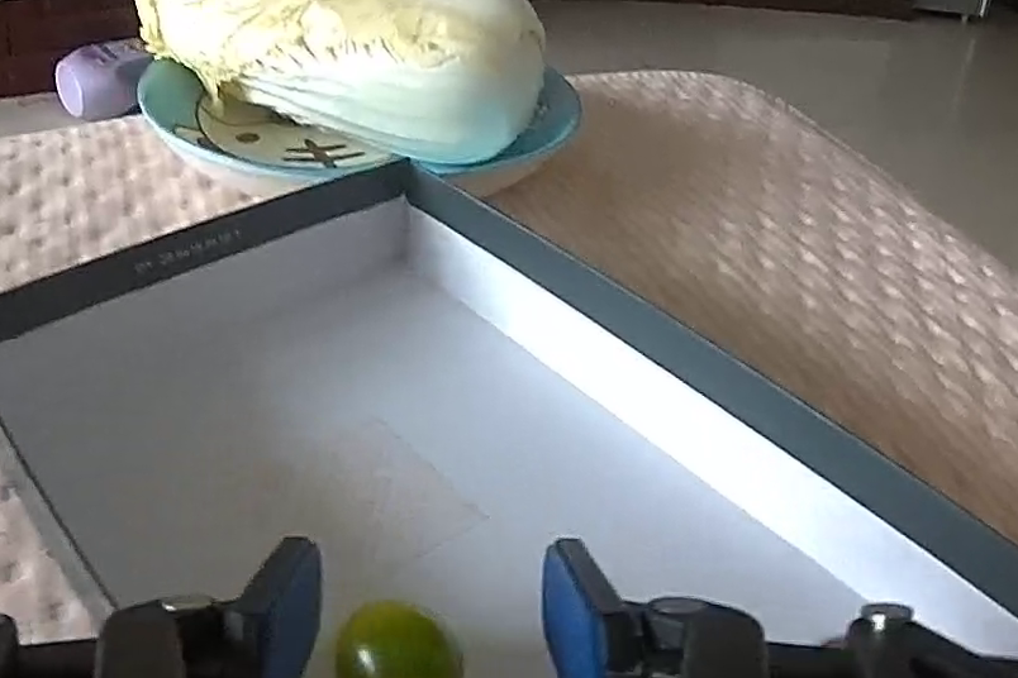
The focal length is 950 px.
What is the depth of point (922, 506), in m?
0.22
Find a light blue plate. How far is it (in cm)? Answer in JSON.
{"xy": [538, 143], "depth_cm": 40.3}
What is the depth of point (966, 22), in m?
2.96
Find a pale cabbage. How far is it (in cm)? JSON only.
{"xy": [348, 61], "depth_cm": 38.4}
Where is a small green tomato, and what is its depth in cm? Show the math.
Position in the image: (399, 668)
Edges: (334, 666), (462, 675)
Size in pixels = √((462 − 334)² + (675 − 666)²) = 128 px
Real size ≈ 2.6 cm
Depth = focal length × real size ÷ size in pixels = 950 × 2.6 ÷ 128 = 19.3 cm
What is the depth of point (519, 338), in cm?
32.0
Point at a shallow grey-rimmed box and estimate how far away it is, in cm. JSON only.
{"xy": [690, 377], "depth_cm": 26.8}
